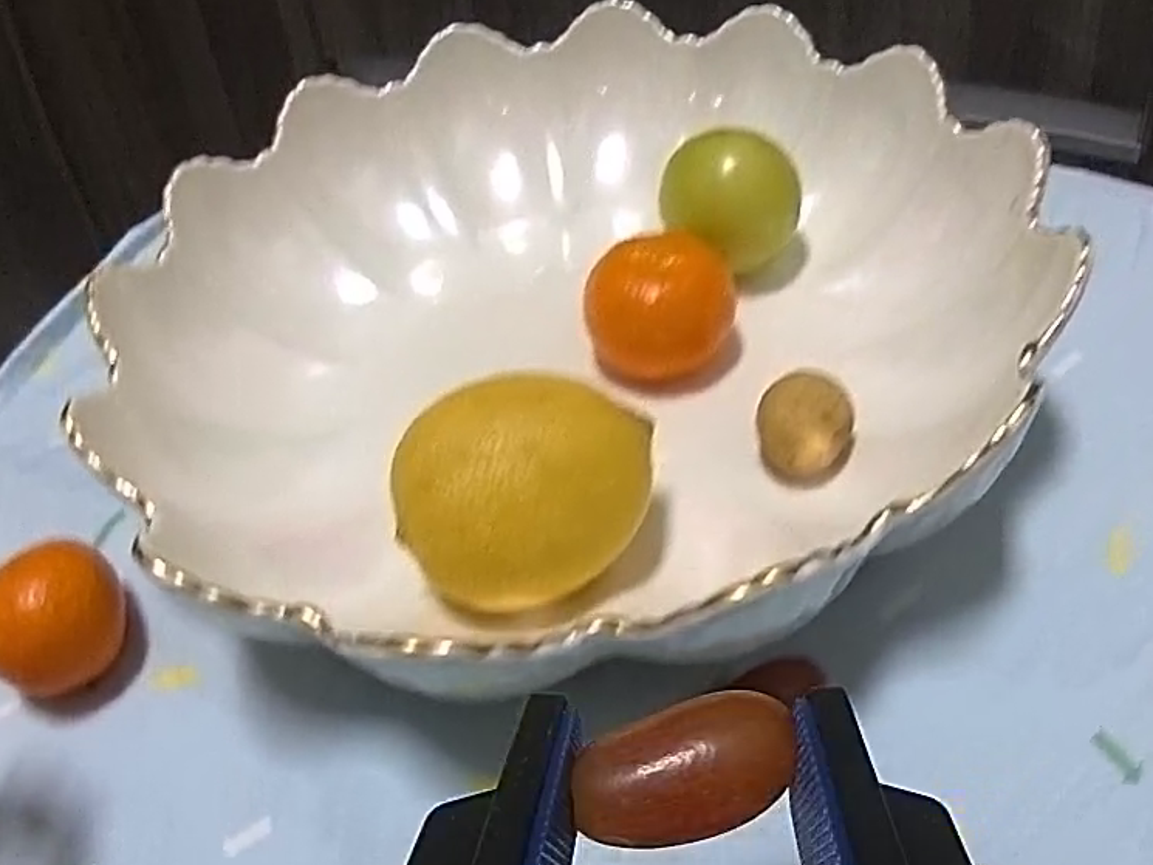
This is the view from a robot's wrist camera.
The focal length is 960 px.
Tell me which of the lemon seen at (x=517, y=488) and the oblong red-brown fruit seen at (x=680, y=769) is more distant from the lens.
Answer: The lemon
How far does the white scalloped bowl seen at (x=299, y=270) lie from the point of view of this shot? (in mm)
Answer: 315 millimeters
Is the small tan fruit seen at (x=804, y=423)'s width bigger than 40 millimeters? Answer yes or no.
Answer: No
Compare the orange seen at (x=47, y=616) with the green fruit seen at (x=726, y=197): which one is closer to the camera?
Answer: The orange
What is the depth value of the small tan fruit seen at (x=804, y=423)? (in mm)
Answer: 247 millimeters
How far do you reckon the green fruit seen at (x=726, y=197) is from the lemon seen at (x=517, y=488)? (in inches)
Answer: 5.4 inches
